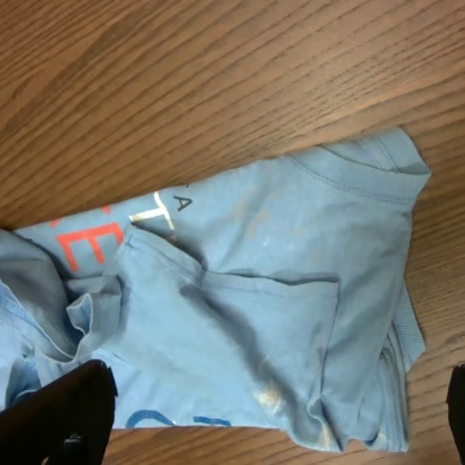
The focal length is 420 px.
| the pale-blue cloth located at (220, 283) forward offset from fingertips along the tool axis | 18.3 cm |
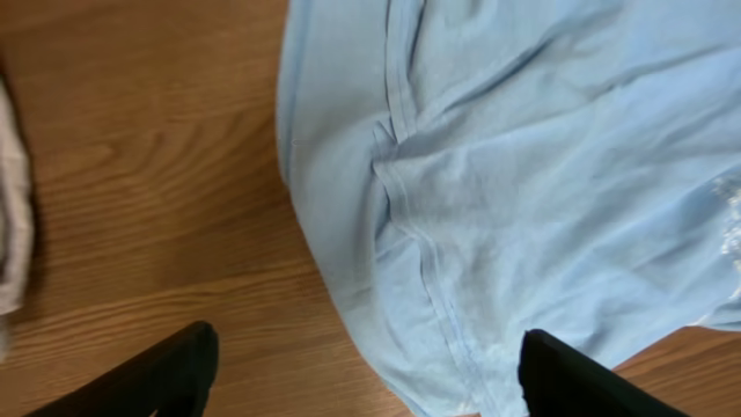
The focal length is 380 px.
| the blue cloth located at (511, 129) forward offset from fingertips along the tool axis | 21.8 cm |
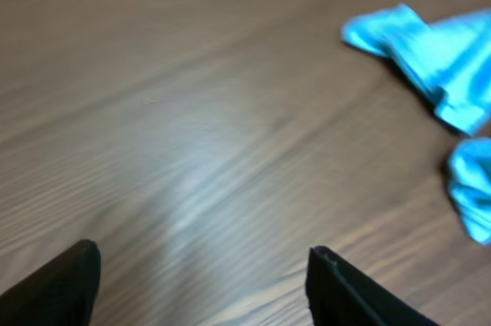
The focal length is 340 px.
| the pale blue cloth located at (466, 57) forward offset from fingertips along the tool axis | 28.9 cm |
